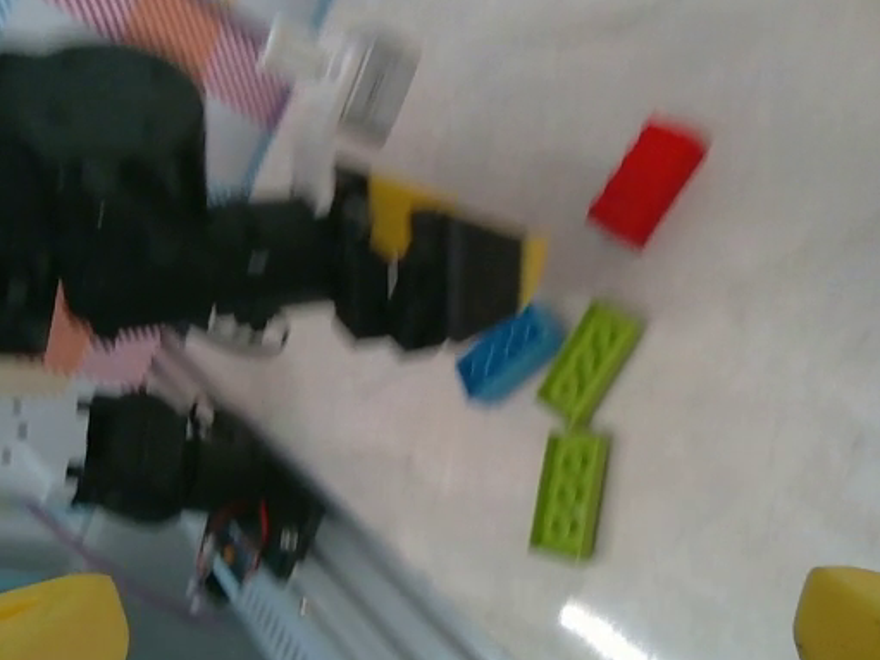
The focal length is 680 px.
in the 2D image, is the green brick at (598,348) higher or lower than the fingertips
higher
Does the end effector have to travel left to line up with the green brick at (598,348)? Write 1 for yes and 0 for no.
0
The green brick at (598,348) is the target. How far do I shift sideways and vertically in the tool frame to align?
right: 0.077 m, down: 0.083 m
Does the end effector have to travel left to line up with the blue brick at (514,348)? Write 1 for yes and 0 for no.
0
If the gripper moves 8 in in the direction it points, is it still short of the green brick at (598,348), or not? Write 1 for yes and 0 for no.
1
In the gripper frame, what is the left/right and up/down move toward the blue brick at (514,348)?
right: 0.035 m, down: 0.096 m
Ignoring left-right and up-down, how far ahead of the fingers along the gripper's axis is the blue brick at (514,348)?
0.276 m
